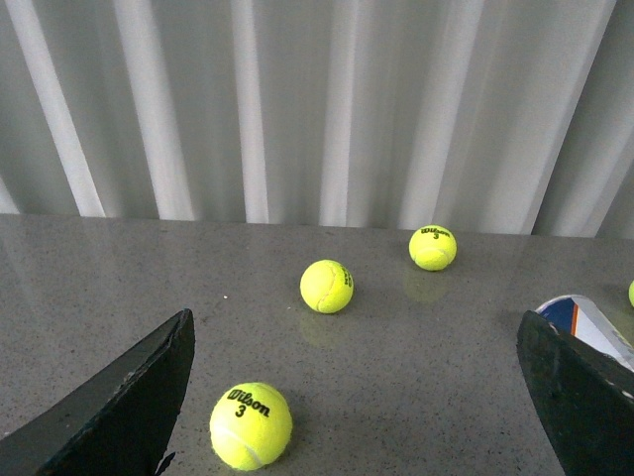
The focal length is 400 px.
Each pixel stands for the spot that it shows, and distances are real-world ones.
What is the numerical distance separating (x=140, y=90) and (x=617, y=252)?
32.94 inches

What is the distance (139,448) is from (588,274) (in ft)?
2.377

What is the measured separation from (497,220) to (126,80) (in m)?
0.662

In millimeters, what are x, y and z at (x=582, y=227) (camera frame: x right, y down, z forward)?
(482, -29, 708)

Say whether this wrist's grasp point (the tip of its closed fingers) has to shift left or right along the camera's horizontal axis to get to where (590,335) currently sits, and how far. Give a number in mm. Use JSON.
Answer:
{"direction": "right", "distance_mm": 224}

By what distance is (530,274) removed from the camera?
0.618 meters

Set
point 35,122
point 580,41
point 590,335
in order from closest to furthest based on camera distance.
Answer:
1. point 590,335
2. point 580,41
3. point 35,122

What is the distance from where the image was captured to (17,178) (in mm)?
687

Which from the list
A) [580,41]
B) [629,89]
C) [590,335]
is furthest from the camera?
[629,89]

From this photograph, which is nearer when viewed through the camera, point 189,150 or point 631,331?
point 631,331

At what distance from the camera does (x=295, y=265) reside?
1.982 ft

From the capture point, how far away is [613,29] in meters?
0.557

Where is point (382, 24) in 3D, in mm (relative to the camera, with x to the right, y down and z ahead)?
(92, -304, 543)

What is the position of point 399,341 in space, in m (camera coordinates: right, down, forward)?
(0.100, 0.117, 0.475)

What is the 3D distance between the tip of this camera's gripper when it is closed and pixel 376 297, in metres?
0.455

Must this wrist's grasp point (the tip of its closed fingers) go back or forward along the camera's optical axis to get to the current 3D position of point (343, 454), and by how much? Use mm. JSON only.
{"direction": "forward", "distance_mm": 248}

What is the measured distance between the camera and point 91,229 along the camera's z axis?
664 mm

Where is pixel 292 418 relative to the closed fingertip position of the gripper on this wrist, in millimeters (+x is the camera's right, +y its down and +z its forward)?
(-32, 147, 277)

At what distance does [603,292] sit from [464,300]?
227 mm

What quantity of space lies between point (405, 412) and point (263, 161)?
1.400ft

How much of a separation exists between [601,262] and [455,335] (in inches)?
14.23

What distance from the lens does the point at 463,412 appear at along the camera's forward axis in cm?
39.4

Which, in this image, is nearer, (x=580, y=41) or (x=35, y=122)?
(x=580, y=41)

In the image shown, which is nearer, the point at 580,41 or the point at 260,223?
the point at 580,41

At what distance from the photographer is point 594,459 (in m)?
0.076

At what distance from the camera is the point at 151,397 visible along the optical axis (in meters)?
0.078

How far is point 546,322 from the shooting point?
93mm
